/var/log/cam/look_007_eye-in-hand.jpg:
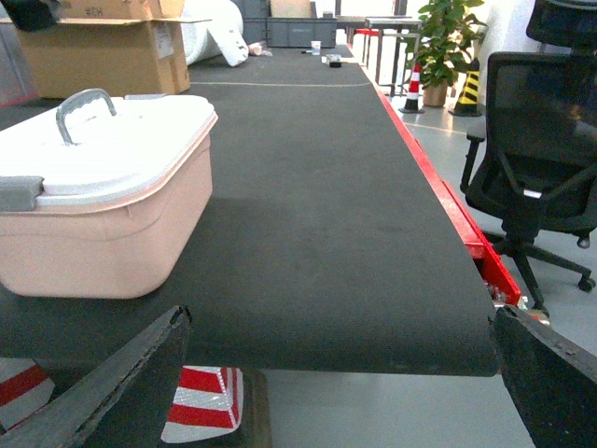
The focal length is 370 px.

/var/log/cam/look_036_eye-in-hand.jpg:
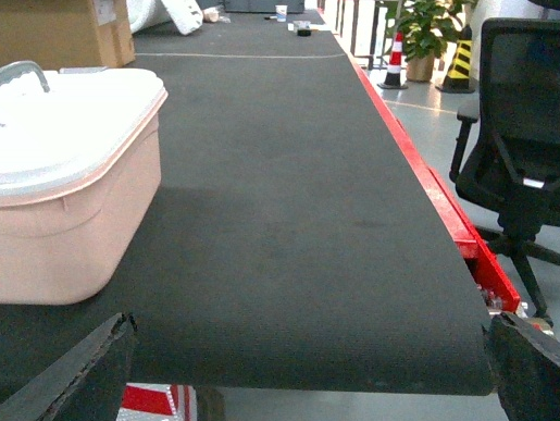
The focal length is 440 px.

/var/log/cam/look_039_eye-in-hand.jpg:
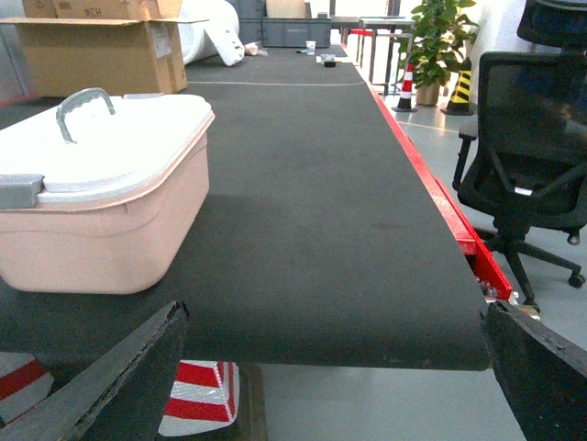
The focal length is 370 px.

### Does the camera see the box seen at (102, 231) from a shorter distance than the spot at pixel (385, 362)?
yes

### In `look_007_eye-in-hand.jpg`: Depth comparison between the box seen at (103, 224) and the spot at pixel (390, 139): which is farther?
the spot at pixel (390, 139)

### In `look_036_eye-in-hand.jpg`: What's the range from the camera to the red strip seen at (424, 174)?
73.3 centimeters

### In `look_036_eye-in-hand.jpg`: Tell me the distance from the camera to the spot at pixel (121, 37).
141.8 centimeters

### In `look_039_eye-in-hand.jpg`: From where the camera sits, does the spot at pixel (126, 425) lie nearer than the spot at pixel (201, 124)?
yes

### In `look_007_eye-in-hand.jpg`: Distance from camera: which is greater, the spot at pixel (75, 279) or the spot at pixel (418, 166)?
the spot at pixel (418, 166)

